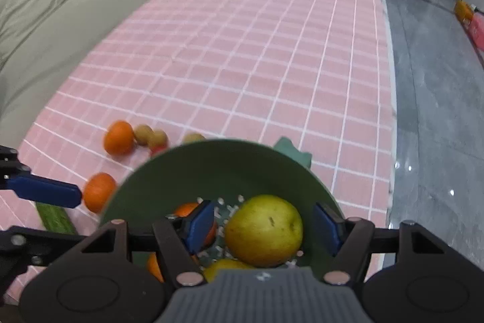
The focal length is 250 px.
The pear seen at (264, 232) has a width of 6 centimetres.
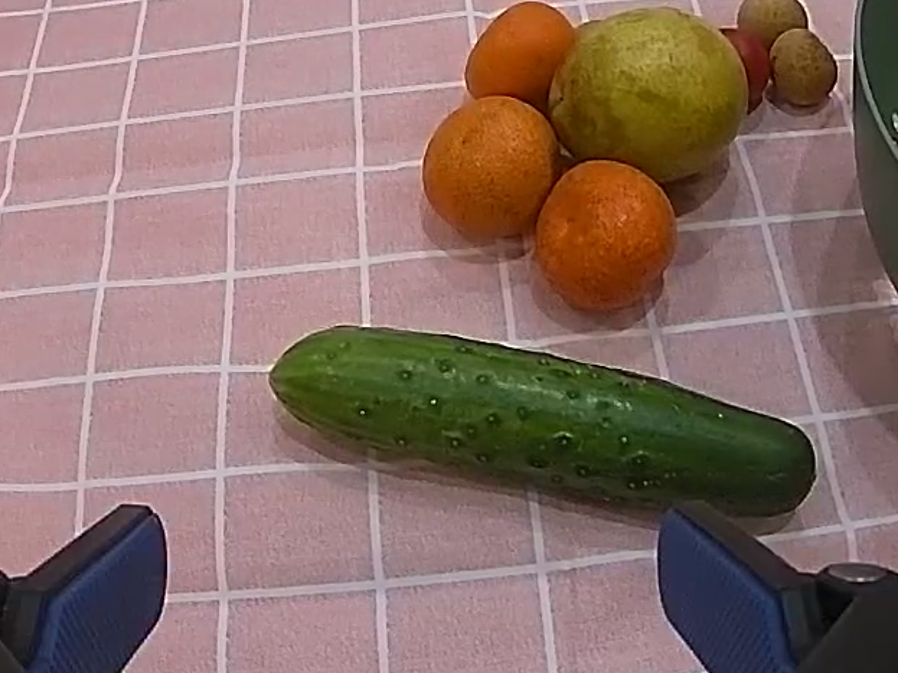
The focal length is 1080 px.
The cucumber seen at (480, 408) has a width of 4 centimetres.
